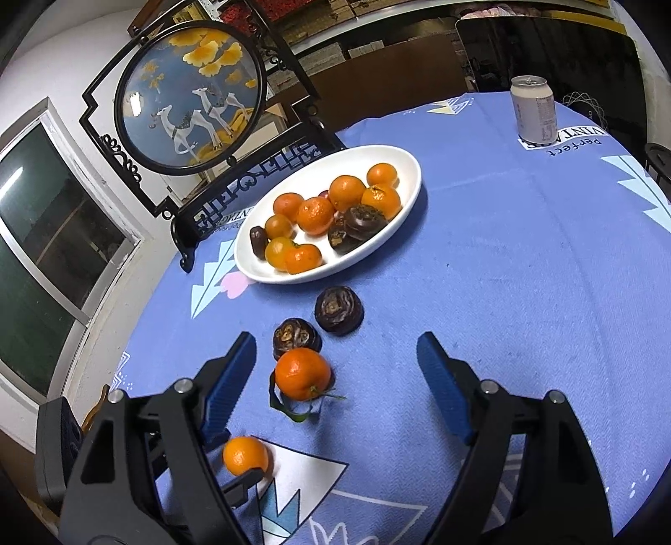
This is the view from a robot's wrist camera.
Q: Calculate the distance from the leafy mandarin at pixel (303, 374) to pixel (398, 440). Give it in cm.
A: Best guess: 7.9 cm.
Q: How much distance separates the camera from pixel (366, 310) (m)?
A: About 0.215 m from the camera.
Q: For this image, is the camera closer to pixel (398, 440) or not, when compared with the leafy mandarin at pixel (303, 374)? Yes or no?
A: Yes.
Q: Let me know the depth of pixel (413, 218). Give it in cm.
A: Close to 26.3 cm.
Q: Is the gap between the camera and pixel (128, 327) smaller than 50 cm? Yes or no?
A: No.
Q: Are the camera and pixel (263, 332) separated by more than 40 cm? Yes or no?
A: No.
